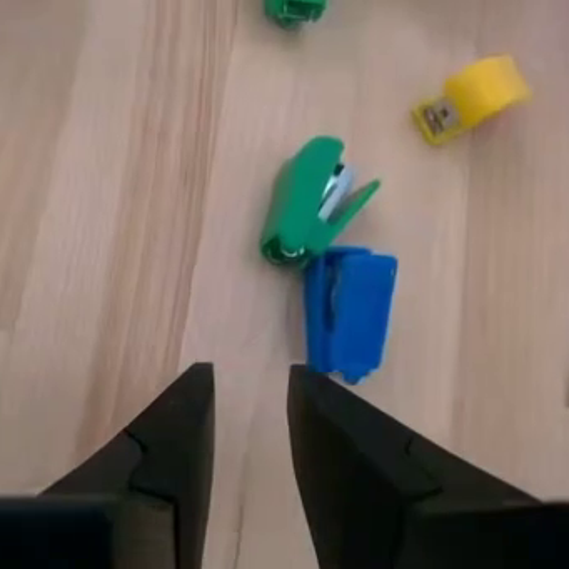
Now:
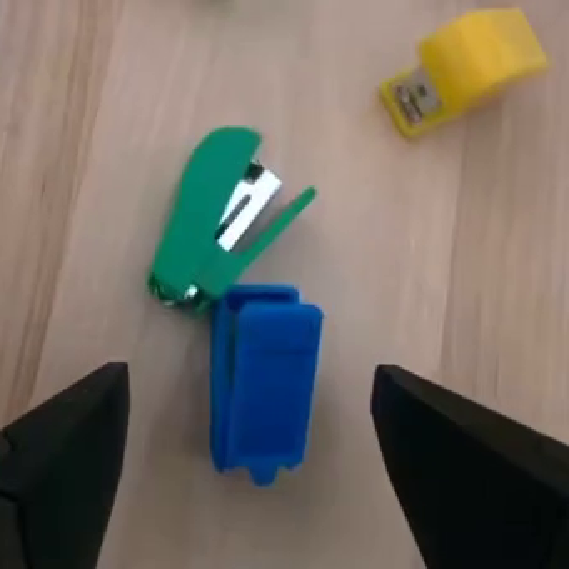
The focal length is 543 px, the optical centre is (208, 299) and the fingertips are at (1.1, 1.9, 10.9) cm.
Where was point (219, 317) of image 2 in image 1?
[318, 269]
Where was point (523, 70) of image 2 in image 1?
[514, 100]
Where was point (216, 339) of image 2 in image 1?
[313, 286]
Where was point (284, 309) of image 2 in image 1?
[374, 259]
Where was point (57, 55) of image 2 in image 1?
[190, 80]
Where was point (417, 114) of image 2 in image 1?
[440, 128]
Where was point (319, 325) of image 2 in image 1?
[395, 269]
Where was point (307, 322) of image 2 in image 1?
[389, 268]
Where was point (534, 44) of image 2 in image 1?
[521, 81]
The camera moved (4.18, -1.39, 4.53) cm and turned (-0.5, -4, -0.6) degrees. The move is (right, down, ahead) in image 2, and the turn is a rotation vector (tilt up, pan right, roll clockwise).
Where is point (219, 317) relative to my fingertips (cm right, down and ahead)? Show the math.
Same point in image 1: (318, 269)
Lens distortion: small
Without the rotation = (318, 269) rotated by (0.5, 4, 0.6) degrees = (359, 265)
Shift in x = 359 - 219 = 140 px
Pixels from centre = 359 - 208 = 151 px
Depth = (focal length * move right - pixels from centre * move ahead) / shift = (543 * 4.18 - 151 * 4.53) / 140 = (2269.74 - 684.03) / 140 = 1585.71 / 140 = 11.3 cm
Right of the camera = (x - centre x) * depth / focal length = (219 - 208) * 11.3 / 543 = 0.2 cm
Down from the camera = (y - centre y) * depth / focal length = (317 - 299) * 11.3 / 543 = 0.4 cm
Offset = (right, down, depth) - fingertips = (0.2, 0.4, 11.3) - (1.1, 1.9, 10.9) = (-0.9, -1.5, 0.4) cm
If I closed now, would that point be between the fingertips? maybe
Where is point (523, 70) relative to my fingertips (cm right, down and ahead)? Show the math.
Same point in image 1: (514, 100)
Lens distortion: small
Without the rotation = (514, 100) rotated by (0.5, 4, 0.6) degrees = (569, 89)
Shift in x = 569 - 523 = 46 px
Pixels from centre = 569 - 208 = 361 px
Depth = (focal length * move right - pixels from centre * move ahead) / shift = (543 * 4.18 - 361 * 4.53) / 46 = (2269.74 - 1635.33) / 46 = 634.41 / 46 = 13.8 cm
Right of the camera = (x - centre x) * depth / focal length = (523 - 208) * 13.8 / 543 = 8.0 cm
Down from the camera = (y - centre y) * depth / focal length = (70 - 299) * 13.8 / 543 = -5.8 cm
Offset = (right, down, depth) - fingertips = (8.0, -5.8, 13.8) - (1.1, 1.9, 10.9) = (6.9, -7.7, 2.9) cm
If I closed now, would that point be between the fingertips? no
